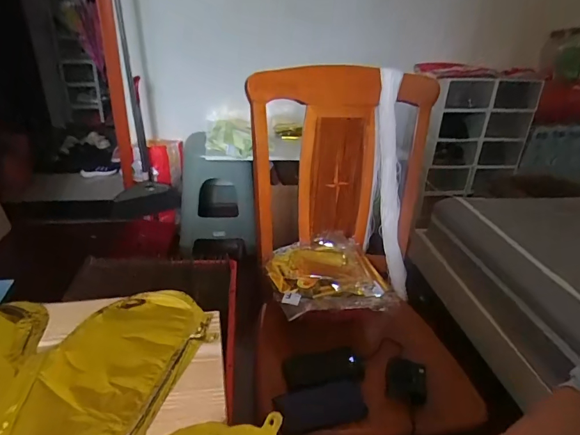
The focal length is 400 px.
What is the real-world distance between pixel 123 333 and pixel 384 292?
0.646 m

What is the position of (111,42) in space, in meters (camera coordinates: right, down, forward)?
(-0.743, -0.727, 1.644)

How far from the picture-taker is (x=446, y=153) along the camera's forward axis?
2.355m

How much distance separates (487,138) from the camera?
236.5cm

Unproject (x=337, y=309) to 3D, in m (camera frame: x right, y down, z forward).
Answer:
(0.103, 0.201, 0.875)

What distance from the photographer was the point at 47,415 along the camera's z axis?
344mm

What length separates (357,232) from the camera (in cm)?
120.4

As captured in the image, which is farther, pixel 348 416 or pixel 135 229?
pixel 135 229

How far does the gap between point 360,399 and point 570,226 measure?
140.3 cm

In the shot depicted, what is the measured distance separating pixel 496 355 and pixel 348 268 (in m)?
0.932

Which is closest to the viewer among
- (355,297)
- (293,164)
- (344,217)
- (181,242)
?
(355,297)

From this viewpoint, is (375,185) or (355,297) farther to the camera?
(375,185)

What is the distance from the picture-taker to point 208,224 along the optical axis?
1.933 meters

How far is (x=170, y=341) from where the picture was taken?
42.9 cm

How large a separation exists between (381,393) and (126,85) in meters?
1.545

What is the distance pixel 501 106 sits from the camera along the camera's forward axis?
2433 millimetres

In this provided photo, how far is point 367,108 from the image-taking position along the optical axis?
1.007 meters

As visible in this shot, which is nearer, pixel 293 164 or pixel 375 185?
pixel 375 185

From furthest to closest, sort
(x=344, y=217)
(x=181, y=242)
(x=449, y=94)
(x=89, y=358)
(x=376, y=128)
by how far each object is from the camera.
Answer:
(x=449, y=94), (x=181, y=242), (x=344, y=217), (x=376, y=128), (x=89, y=358)

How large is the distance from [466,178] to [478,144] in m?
0.215

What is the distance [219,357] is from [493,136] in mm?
2417

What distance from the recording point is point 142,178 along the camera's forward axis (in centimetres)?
196.9

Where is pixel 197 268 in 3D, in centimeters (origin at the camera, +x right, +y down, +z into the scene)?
(-23.4, 12.9, 101.0)
